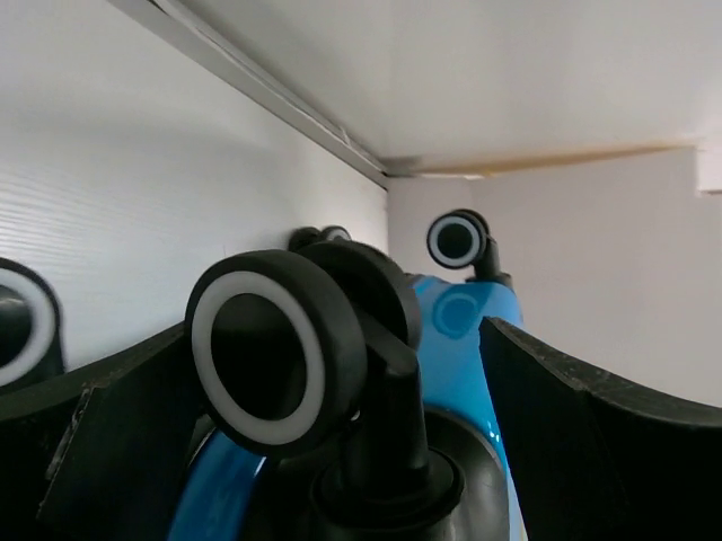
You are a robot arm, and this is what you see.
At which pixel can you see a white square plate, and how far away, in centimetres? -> I don't see any white square plate in this image.
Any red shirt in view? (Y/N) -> N.
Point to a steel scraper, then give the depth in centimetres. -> I can't spot any steel scraper.
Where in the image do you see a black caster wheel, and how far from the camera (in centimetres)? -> (275, 349), 10 centimetres
